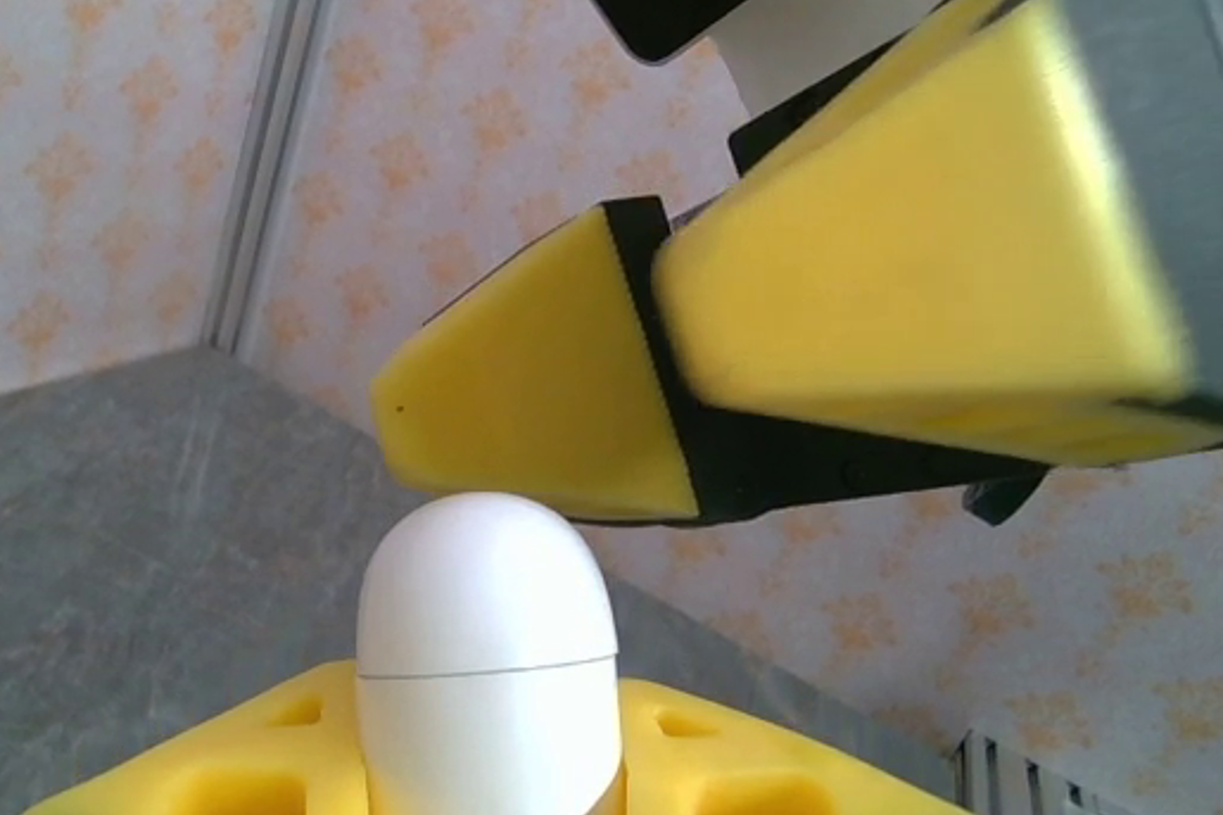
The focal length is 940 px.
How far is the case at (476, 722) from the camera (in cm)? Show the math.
True size: about 2.0 cm
Opposite edges: (360, 726), (619, 718)
Size in pixels = sqrt((619 - 360)^2 + (726 - 718)^2) = 259 px
Depth = focal length * true size / size in pixels = 940 * 2.0 / 259 = 7.3 cm
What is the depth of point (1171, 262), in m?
0.074
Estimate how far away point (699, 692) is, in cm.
62.9
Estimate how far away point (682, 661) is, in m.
0.656
